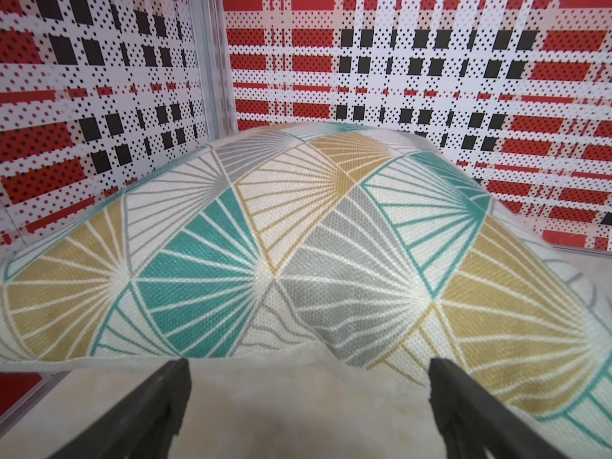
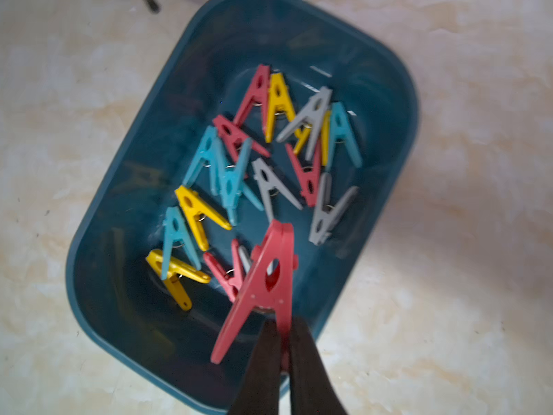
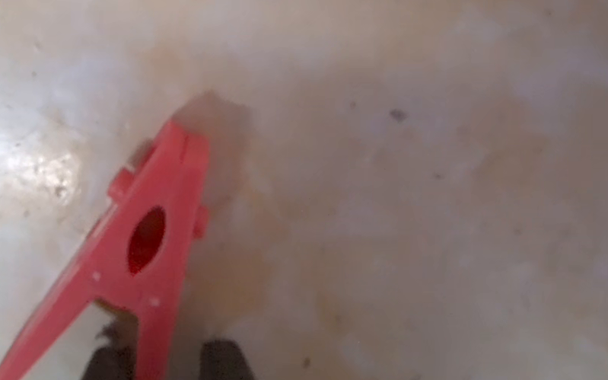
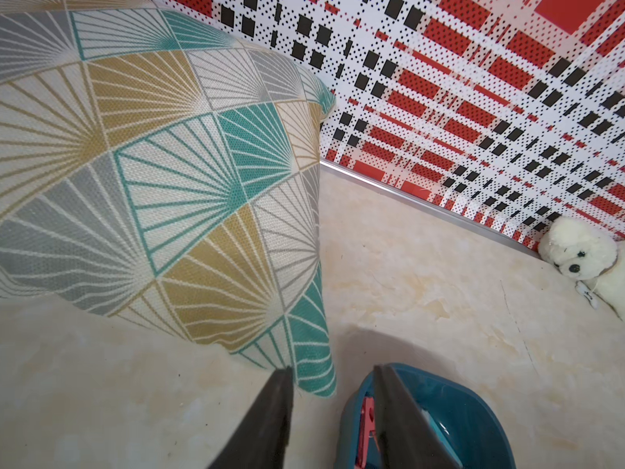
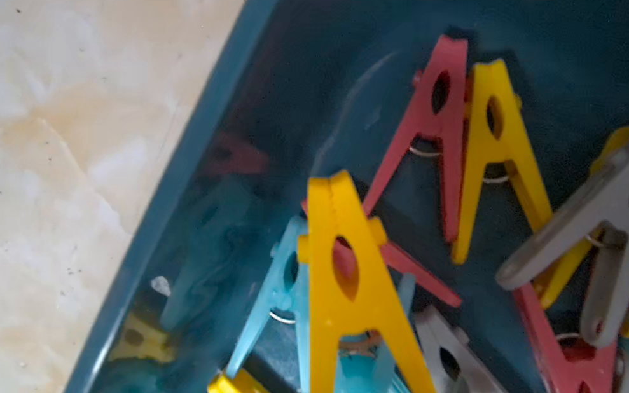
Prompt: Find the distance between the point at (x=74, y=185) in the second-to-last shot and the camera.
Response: 15.4 cm

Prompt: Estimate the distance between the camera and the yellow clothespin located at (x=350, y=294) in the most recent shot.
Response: 9.3 cm

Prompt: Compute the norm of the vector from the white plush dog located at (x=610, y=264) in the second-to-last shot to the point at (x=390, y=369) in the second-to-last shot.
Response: 73.1 cm

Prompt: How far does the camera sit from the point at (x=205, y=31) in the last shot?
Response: 15.2 cm

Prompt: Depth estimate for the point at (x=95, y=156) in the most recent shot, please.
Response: 15.8 cm

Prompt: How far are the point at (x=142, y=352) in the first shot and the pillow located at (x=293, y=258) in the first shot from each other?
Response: 10.0 cm

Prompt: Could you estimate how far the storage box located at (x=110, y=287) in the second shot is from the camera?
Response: 18.4 cm

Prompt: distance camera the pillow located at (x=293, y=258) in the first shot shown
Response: 13.3 cm

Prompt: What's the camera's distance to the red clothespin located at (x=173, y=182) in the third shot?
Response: 8.3 cm

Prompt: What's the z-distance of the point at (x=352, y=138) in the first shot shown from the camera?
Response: 23.2 cm

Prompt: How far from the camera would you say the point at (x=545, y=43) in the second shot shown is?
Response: 21.1 cm

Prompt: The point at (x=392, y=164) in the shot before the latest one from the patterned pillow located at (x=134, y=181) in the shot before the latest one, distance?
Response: 48.3 cm

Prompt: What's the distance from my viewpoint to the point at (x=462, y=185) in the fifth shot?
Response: 13.1 cm

